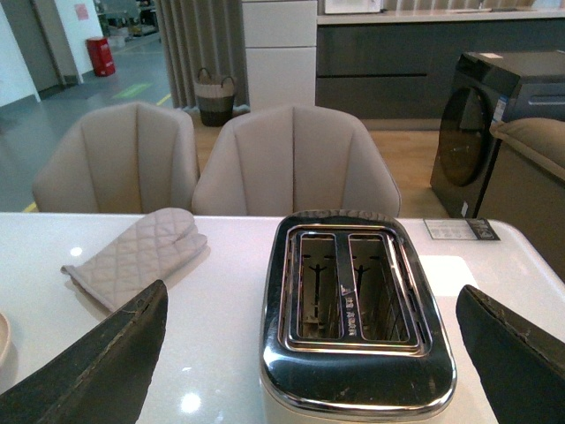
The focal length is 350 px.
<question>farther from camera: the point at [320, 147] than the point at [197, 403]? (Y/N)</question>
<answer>Y.</answer>
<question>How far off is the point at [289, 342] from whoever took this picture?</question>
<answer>0.278 meters.</answer>
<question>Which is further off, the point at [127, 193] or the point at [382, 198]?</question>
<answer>The point at [127, 193].</answer>
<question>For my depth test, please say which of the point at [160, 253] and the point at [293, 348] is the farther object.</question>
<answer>The point at [160, 253].</answer>
